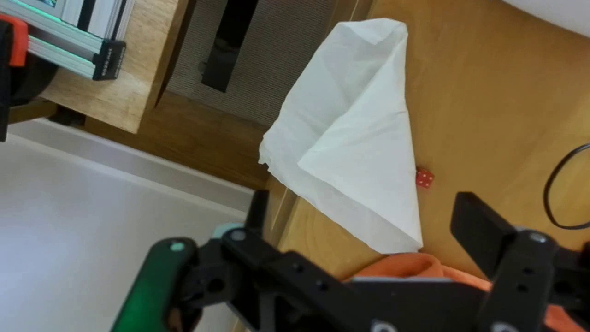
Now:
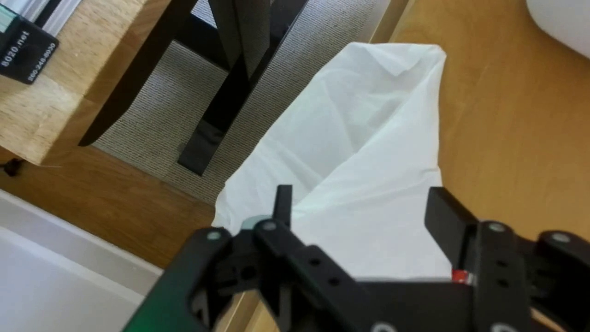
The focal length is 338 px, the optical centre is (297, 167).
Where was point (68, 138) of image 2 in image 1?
[147, 110]
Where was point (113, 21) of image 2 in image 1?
[159, 20]
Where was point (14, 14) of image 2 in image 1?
[101, 40]
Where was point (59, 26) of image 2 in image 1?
[124, 31]
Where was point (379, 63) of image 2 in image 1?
[361, 37]
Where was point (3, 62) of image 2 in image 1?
[103, 73]
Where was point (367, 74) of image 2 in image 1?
[353, 46]
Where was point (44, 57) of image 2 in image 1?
[120, 58]
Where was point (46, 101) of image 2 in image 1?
[129, 89]
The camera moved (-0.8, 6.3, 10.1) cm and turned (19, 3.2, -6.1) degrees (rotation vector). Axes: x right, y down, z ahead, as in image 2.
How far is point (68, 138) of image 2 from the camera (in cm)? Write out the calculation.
Same point in image 1: (147, 110)
Lens distortion: small
Corrected for the turn = (147, 110) rotated by (-19, -3.2, 6.1) degrees = (126, 206)
Parallax in y = 206 − 138 = 68 px
Pixels from centre = 206 − 167 = 39 px
Depth = (focal length × move down − pixels from centre × move ahead) ÷ parallax = (338 × 6.3 − 39 × 10.1) ÷ 68 = (2129.4 − 393.9) ÷ 68 = 1735.5 ÷ 68 = 25.5 cm
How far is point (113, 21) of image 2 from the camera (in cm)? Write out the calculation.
Same point in image 1: (159, 20)
Lens distortion: small
Corrected for the turn = (159, 20) rotated by (-19, -3.2, 6.1) degrees = (159, 125)
Parallax in y = 125 − 21 = 104 px
Pixels from centre = 125 − 167 = -42 px
Depth = (focal length × move down − pixels from centre × move ahead) ÷ parallax = (338 × 6.3 − (-42) × 10.1) ÷ 104 = (2129.4 − (-424.2)) ÷ 104 = 2553.6 ÷ 104 = 24.6 cm
